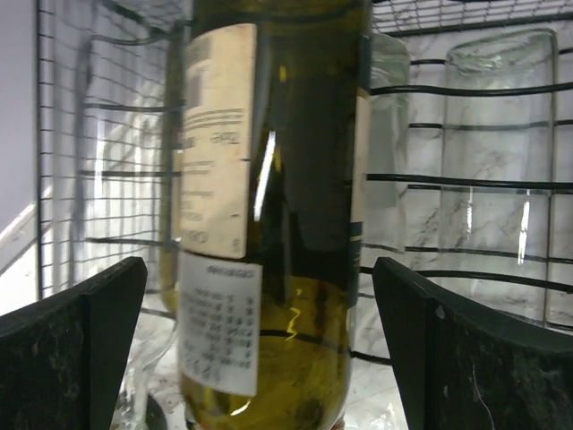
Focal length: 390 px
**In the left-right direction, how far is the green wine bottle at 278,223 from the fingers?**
7 millimeters to the right.

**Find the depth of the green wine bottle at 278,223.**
~128 millimeters.

